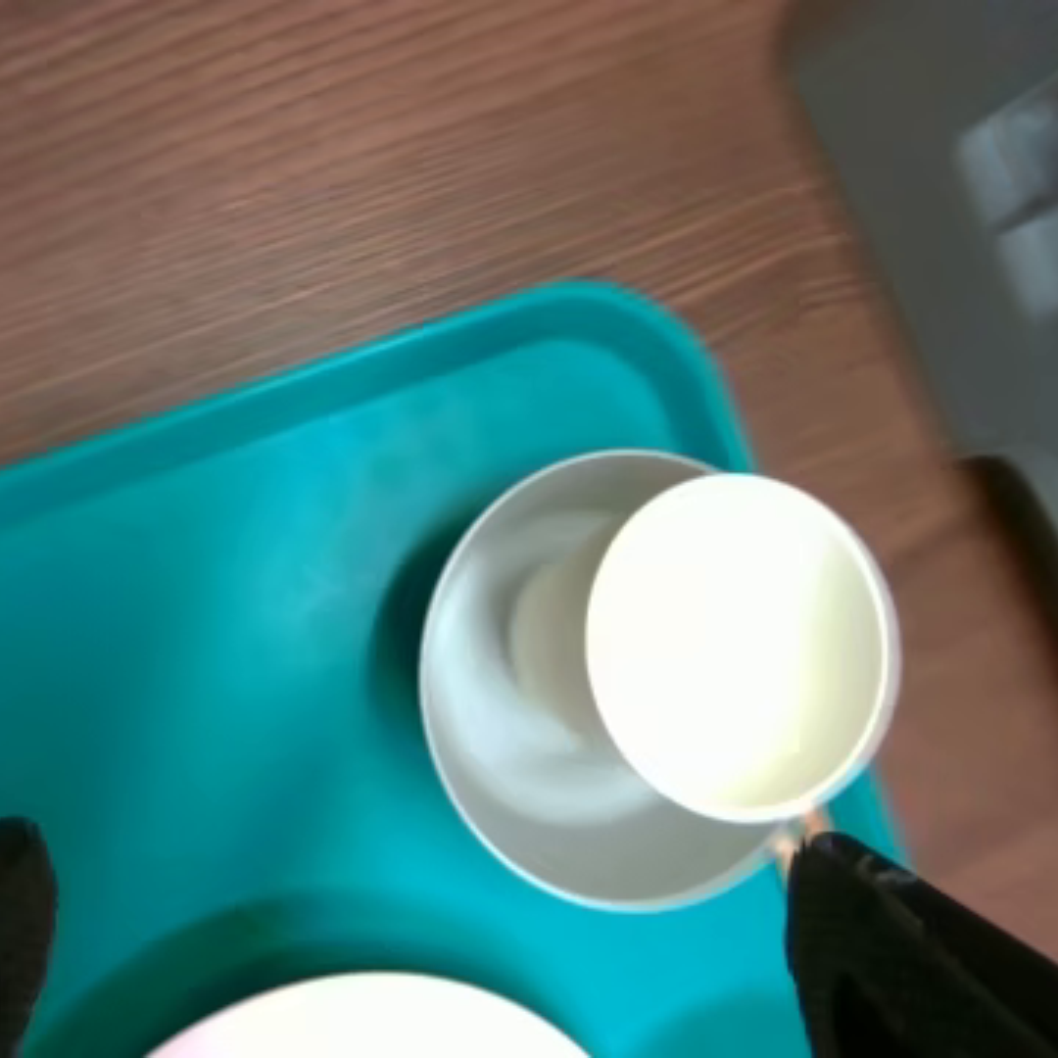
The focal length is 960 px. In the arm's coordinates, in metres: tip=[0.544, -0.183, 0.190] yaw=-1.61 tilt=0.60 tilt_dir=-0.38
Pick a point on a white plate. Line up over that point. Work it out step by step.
White plate: pixel (395, 1015)
Where the gripper would land: (277, 712)
Gap right in the picture ≈ 0.033 m
Gap up in the picture ≈ -0.081 m
Picture right, in the arm's axes = (cos(yaw), sin(yaw)) = (cos(-1.61), sin(-1.61)) = (-0.039, -0.999)
Picture up, in the arm's axes = (-sin(yaw), cos(yaw)) = (0.999, -0.039)
Move = gap right · picture right + gap up · picture up = 0.033 · (-0.039, -0.999) + (-0.081) · (0.999, -0.039) = (-0.082, -0.030) m
Target = tip + move = (0.544, -0.183) + (-0.082, -0.030) = (0.462, -0.213) m
Distance to move = √((-0.082)² + (-0.030)²) = 0.087 m
Lined up before moving (within 0.02 m)? 0.087 ≥ 0.02, so no
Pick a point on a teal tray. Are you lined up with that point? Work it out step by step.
Teal tray: pixel (86, 648)
Where the gripper would land: (277, 712)
Gap right in the picture ≈ -0.054 m
Gap up in the picture ≈ 0.018 m
Picture right, in the arm's axes = (cos(yaw), sin(yaw)) = (cos(-1.61), sin(-1.61)) = (-0.039, -0.999)
Picture up, in the arm's axes = (-sin(yaw), cos(yaw)) = (0.999, -0.039)
Move = gap right · picture right + gap up · picture up = -0.054 · (-0.039, -0.999) + 0.018 · (0.999, -0.039) = (0.020, 0.053) m
Target = tip + move = (0.544, -0.183) + (0.020, 0.053) = (0.564, -0.130) m
Distance to move = √(0.020² + 0.053²) = 0.057 m
Lined up (within 0.02 m)? 0.057 ≥ 0.02, so no
